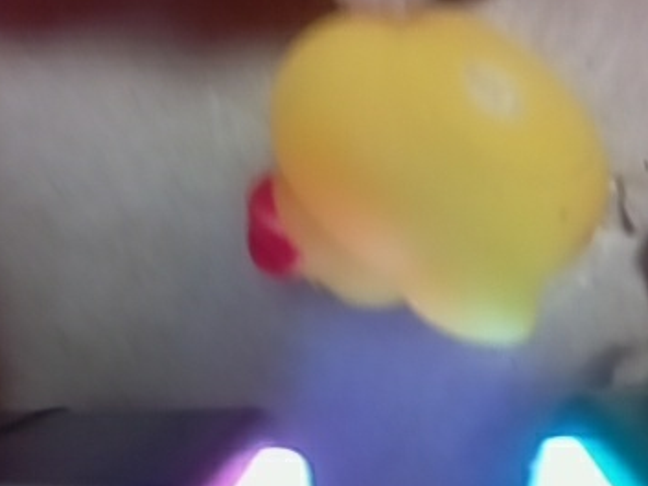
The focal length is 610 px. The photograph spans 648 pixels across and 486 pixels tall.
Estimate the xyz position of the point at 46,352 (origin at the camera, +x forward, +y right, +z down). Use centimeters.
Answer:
(7.5, -3.3, 1.3)

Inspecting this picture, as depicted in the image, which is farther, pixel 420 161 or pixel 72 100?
pixel 72 100

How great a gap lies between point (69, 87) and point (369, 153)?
0.133 ft

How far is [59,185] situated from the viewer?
73 millimetres

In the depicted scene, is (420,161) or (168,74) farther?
(168,74)

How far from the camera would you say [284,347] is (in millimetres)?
74

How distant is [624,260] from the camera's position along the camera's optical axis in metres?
0.071

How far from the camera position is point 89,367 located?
0.245 feet

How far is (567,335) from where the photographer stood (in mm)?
72

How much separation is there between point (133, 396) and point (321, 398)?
22 mm

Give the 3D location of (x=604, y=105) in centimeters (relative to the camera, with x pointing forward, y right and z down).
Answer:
(6.9, 3.3, -1.6)

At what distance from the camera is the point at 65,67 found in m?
0.072

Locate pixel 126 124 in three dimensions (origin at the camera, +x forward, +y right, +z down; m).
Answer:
(0.072, -0.023, -0.014)

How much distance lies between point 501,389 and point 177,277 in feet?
0.136

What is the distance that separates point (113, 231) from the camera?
7.4 cm

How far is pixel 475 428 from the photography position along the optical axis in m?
0.073

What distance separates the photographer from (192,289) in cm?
7.4
